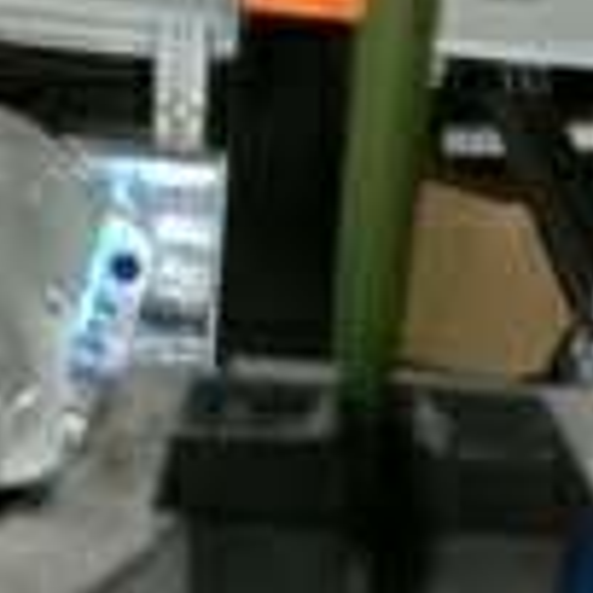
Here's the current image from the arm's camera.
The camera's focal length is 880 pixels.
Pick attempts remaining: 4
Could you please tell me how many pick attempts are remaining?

There are 4 pick attempts remaining.

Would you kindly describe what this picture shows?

A blurry close view shows a green upright bar between two dark blocky parts, with a curved whitish object with blue markings on the left and a tan surface behind on the right.

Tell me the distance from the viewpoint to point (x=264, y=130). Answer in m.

0.881 meters.

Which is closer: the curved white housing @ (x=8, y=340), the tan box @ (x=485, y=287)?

The curved white housing.

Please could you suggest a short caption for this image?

Green bar between dark blocks

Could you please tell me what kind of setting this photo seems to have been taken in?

A cluttered indoor workspace

